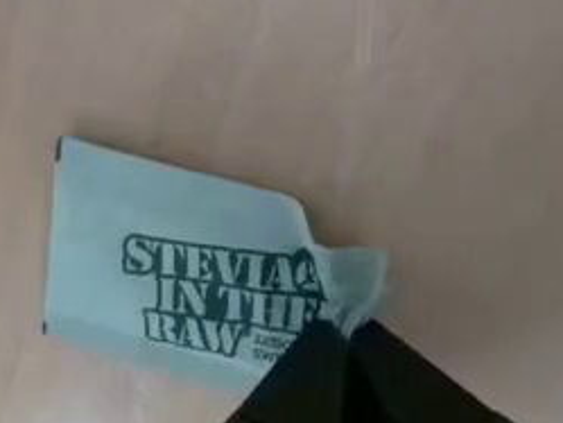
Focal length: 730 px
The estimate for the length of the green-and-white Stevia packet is 5.1 centimetres.
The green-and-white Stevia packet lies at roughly 11.3 centimetres from the camera.
